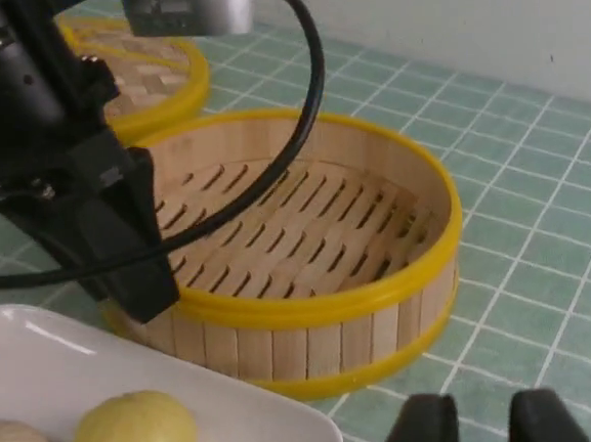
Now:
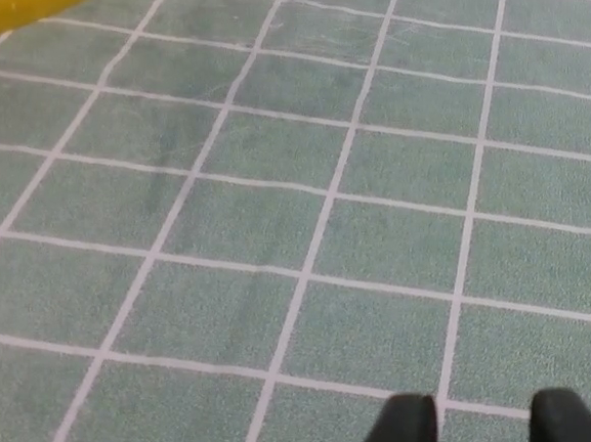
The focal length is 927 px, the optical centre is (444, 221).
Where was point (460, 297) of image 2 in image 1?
out of view
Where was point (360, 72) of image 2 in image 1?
out of view
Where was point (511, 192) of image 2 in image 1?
out of view
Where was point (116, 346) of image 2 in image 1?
out of view
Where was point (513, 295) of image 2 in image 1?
out of view
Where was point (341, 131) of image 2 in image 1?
out of view
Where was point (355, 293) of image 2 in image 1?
out of view
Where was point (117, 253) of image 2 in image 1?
out of view
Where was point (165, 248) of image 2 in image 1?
out of view
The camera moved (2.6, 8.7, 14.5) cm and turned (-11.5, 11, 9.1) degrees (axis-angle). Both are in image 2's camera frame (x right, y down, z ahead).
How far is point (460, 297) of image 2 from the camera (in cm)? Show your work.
In image 1: out of view, so can't triangulate
Depth by eye ≈ 29.2 cm
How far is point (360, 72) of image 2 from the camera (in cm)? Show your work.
In image 1: out of view, so can't triangulate
Depth by eye ≈ 37.8 cm
